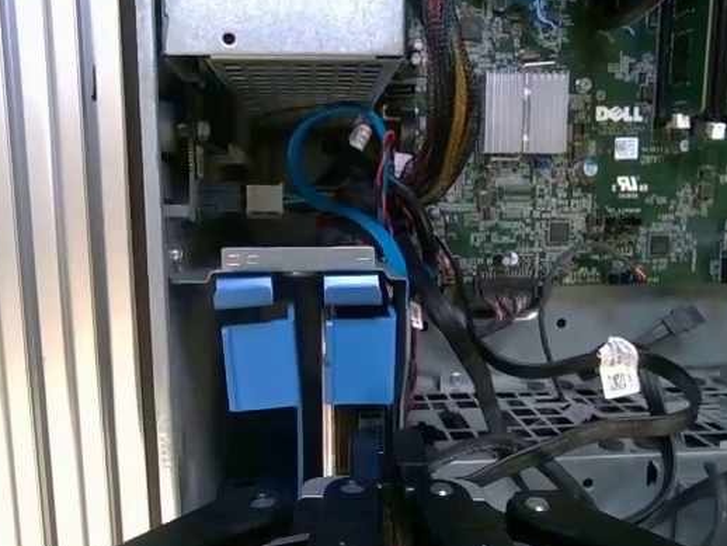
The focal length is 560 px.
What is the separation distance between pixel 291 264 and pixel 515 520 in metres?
0.09

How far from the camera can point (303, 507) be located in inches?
4.44

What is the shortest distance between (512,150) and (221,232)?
169 millimetres

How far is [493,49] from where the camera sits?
289 mm

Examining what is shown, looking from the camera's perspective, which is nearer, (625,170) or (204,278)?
(204,278)

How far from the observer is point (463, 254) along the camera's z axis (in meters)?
0.30

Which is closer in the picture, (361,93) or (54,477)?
(361,93)

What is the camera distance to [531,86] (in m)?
0.28

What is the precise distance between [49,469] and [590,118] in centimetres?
36.4

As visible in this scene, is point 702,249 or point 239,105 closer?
point 239,105

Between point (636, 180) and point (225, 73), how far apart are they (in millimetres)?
239

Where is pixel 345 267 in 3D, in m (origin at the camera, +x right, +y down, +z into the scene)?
(-0.005, -0.002, 0.161)

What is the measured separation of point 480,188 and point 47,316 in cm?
25.1

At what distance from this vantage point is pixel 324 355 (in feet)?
0.54

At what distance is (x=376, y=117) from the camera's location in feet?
0.67

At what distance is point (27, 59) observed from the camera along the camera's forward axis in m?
0.29

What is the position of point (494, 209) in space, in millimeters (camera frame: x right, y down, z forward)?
(70, -34, 299)

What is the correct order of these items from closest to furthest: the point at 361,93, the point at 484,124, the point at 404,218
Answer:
the point at 361,93
the point at 404,218
the point at 484,124

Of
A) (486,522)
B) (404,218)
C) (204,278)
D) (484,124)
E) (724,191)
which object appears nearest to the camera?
(486,522)

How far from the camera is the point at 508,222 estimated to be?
0.30 metres

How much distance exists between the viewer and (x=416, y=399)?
0.999 feet

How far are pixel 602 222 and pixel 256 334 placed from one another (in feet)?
0.73

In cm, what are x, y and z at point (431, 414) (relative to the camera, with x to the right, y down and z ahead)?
(3.4, 7.2, 28.1)
